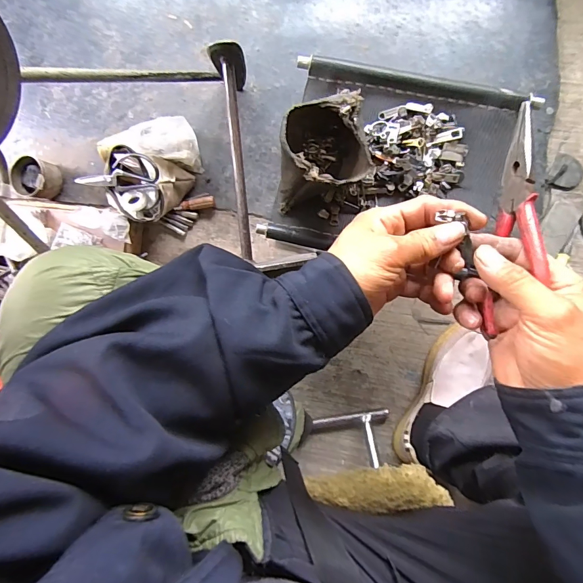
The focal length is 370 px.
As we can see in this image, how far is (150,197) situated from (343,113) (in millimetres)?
380

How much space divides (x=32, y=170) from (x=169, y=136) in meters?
0.273

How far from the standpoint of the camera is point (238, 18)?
2.135 ft

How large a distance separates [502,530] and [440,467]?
22.9cm

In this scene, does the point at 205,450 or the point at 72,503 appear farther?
the point at 205,450

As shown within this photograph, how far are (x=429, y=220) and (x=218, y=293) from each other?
0.567 ft

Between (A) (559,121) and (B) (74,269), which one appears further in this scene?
(A) (559,121)

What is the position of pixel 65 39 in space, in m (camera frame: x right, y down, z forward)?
(-0.437, -0.489, 0.663)

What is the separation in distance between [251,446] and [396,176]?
1.146 feet

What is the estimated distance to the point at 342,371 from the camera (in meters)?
0.680

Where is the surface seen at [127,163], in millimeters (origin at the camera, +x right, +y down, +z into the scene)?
(-276, -217, 595)

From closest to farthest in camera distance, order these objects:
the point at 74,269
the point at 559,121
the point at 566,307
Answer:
the point at 566,307
the point at 74,269
the point at 559,121

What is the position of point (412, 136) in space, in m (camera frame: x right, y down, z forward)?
(0.147, -0.192, 0.451)

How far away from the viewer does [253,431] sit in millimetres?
342

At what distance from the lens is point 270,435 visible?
0.347 meters

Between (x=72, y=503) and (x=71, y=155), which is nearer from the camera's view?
(x=72, y=503)

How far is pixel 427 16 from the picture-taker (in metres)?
0.632

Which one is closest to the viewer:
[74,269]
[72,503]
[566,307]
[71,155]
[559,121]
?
[72,503]

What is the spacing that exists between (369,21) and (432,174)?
0.381 metres

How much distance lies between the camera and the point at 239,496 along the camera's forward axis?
324mm

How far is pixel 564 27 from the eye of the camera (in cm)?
62.4

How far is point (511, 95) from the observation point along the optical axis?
43.0 centimetres

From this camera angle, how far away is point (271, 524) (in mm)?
322
